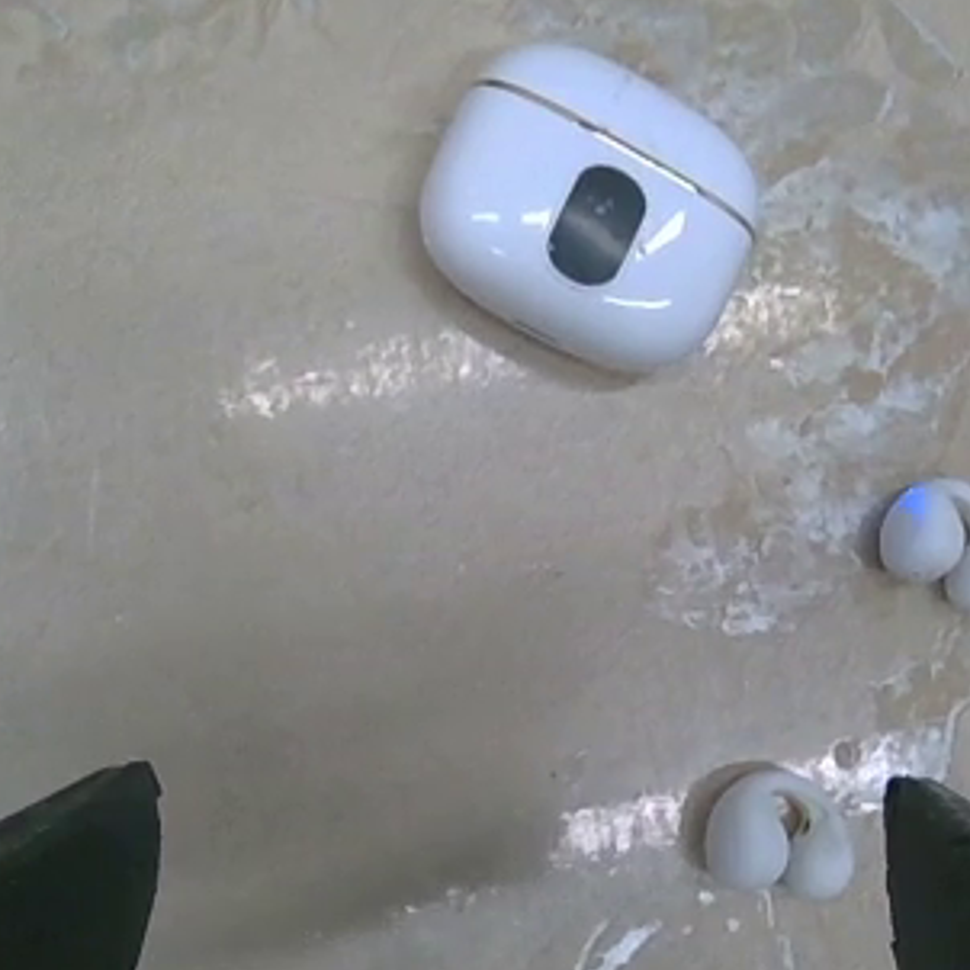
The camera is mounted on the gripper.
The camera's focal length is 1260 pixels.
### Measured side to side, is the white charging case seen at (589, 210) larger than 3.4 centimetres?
Yes

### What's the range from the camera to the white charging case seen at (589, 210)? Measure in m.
0.195 metres from the camera.

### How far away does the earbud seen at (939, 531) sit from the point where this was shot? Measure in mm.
Around 225 millimetres.

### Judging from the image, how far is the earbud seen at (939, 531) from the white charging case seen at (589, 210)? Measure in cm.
It comes to 8.5 centimetres.

